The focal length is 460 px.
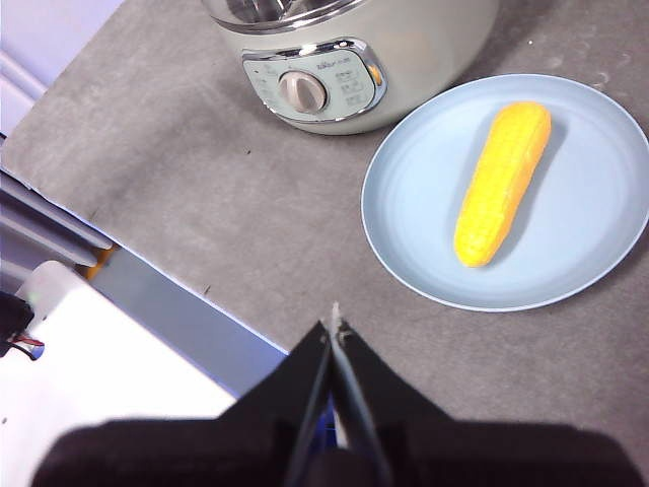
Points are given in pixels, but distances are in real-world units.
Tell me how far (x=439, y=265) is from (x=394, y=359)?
0.250 ft

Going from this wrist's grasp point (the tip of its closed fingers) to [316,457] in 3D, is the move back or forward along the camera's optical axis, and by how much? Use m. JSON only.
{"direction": "back", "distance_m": 0.061}

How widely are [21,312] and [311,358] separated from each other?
1.642ft

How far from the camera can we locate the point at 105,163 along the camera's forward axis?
22.74 inches

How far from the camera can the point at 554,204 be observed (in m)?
0.33

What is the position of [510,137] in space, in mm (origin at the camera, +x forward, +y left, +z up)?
(323, -125, 73)

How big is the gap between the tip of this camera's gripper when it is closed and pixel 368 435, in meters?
0.06

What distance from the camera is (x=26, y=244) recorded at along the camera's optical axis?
1.44 meters

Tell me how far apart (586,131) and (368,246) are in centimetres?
18.3

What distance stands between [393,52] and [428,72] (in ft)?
0.13

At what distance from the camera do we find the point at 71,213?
55.9 cm

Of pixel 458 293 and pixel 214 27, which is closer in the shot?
pixel 458 293

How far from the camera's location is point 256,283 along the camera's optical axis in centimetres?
40.2

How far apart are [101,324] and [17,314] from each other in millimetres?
105

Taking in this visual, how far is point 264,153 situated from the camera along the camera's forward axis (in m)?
0.48

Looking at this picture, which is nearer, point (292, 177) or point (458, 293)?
point (458, 293)

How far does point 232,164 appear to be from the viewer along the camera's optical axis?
48.8cm

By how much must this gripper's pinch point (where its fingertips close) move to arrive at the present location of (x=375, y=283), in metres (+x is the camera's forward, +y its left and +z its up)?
(0.223, -0.034, -0.007)

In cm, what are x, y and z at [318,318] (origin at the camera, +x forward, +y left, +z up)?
(36.2, 1.1, -6.1)

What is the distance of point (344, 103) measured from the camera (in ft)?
1.21

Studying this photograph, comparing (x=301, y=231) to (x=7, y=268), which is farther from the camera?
(x=7, y=268)

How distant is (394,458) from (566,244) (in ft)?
0.95

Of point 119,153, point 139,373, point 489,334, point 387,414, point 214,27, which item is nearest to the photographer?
point 387,414

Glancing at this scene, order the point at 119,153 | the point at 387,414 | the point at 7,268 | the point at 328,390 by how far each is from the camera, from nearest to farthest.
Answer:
the point at 387,414, the point at 328,390, the point at 119,153, the point at 7,268

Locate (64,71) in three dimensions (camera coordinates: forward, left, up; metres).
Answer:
(0.752, 0.439, 0.279)

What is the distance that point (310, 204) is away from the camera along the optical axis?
420mm

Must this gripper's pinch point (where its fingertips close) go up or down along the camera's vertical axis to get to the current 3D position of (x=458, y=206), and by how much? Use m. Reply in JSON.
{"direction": "up", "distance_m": 0.053}
